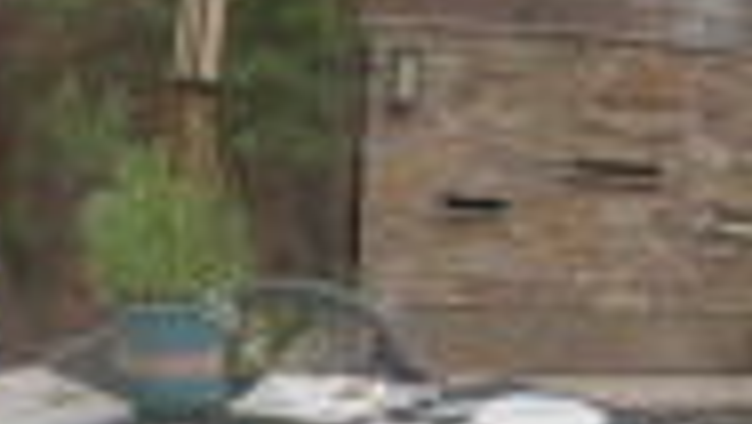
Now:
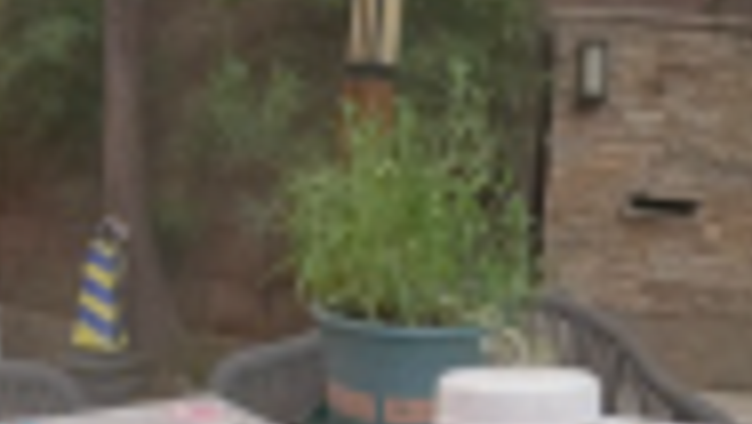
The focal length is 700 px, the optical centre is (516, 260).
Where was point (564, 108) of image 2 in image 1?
[378, 115]
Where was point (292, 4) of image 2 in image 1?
[126, 20]
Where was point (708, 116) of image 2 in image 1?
[516, 117]
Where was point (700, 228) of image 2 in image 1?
[509, 224]
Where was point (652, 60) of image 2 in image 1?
[462, 67]
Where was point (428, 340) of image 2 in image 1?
[174, 314]
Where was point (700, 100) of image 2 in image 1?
[508, 103]
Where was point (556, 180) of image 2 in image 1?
[371, 183]
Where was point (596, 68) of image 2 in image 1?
[409, 75]
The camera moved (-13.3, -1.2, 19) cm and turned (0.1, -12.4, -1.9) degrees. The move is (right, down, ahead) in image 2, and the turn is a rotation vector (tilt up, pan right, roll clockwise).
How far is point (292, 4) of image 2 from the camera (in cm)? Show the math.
Match in image 1: (126, 20)
Lens distortion: too large to triangulate
Depth by eye ≈ 279.1 cm
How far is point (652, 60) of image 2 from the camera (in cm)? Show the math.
Match in image 1: (462, 67)
Lens distortion: too large to triangulate
Depth by eye ≈ 302.4 cm
